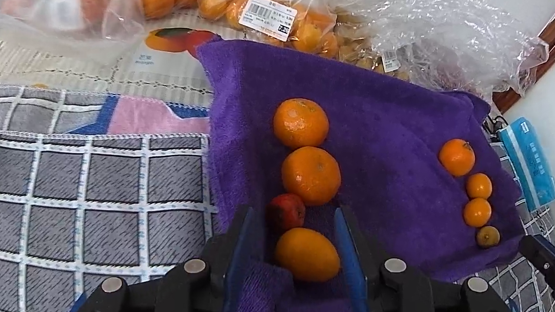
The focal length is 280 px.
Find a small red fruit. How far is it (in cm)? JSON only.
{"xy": [285, 211], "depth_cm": 16.4}
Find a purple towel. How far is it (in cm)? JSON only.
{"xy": [390, 134], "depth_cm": 28.1}
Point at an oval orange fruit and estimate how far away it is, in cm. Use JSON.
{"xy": [307, 255], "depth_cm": 14.8}
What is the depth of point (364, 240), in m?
0.090
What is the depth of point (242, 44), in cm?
21.6
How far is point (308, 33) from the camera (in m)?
0.283
